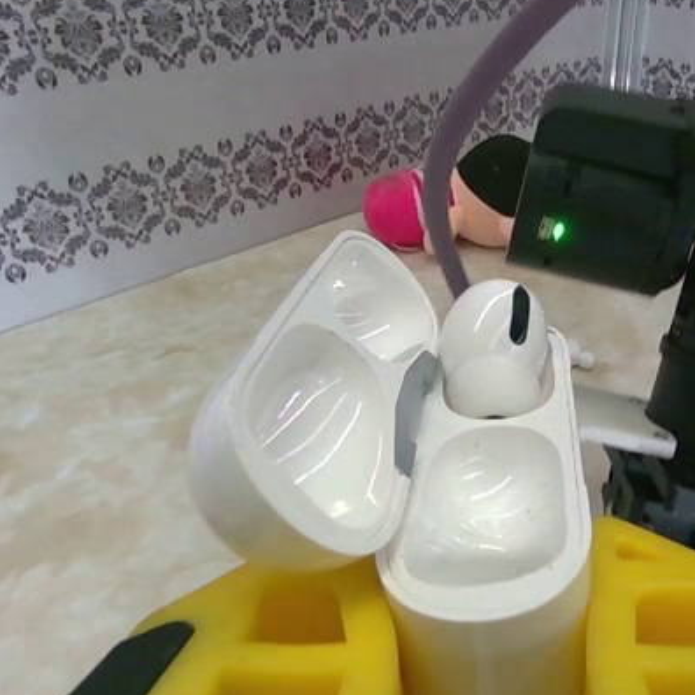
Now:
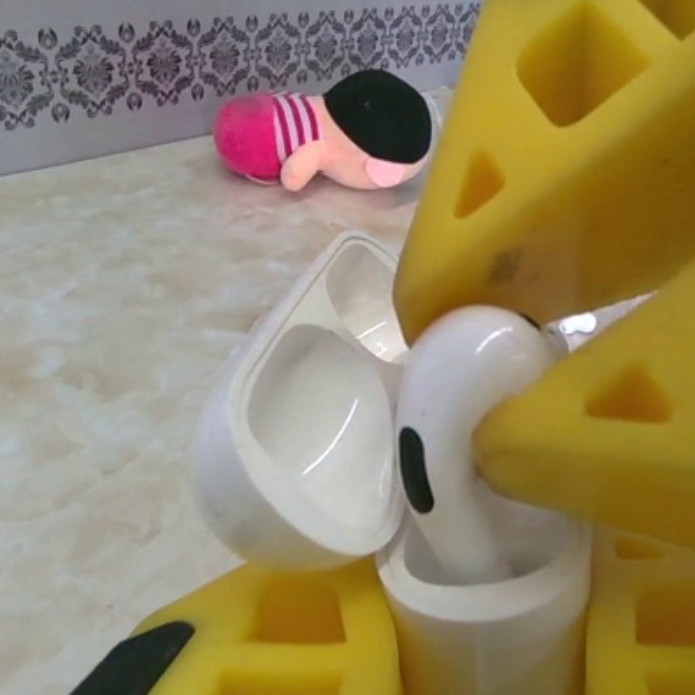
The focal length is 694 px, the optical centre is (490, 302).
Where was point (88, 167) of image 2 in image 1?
[261, 252]
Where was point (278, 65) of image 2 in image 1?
[414, 142]
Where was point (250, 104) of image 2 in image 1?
[391, 180]
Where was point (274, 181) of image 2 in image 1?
[418, 247]
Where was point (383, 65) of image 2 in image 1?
[509, 128]
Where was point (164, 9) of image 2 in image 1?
[315, 108]
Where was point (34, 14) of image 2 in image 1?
[214, 129]
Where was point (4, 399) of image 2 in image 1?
hidden
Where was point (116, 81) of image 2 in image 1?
[280, 175]
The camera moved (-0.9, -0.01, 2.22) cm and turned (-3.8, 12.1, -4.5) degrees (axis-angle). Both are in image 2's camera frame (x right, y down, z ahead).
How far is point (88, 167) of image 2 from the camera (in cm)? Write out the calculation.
Match in image 1: (261, 252)
Lens distortion: small
Without the rotation = (261, 252) rotated by (3.8, -12.1, 4.5) degrees = (88, 172)
Disparity in y = 172 − 167 = 5 px, too small to triangulate
Depth by eye ≈ 55.3 cm
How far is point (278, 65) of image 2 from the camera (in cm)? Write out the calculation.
Match in image 1: (414, 142)
Lens distortion: small
Without the rotation = (414, 142) rotated by (3.8, -12.1, 4.5) degrees = (273, 72)
Disparity in y = 72 − 65 = 7 px, too small to triangulate
Depth by eye ≈ 67.8 cm
